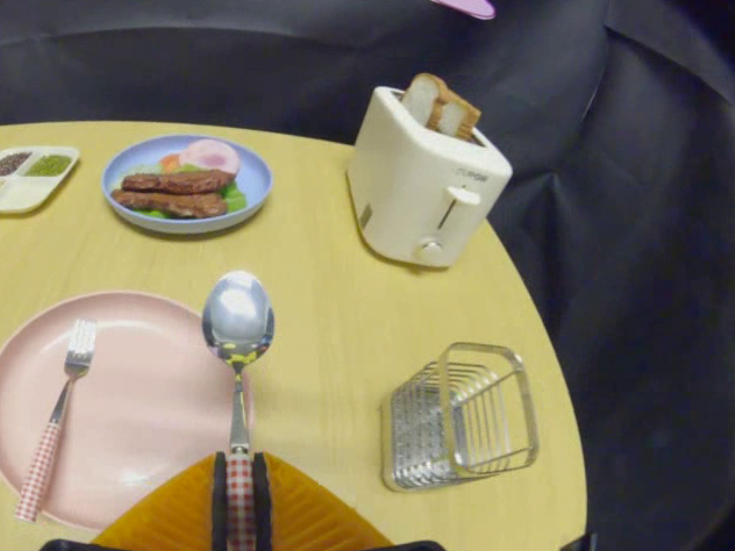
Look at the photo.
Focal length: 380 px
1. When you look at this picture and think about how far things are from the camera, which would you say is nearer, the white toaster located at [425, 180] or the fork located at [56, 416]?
fork
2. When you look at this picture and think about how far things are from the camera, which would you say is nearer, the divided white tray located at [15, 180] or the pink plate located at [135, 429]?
pink plate
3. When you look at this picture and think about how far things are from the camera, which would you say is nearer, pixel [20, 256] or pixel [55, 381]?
pixel [55, 381]
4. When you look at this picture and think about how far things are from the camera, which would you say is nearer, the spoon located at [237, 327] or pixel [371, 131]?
spoon located at [237, 327]
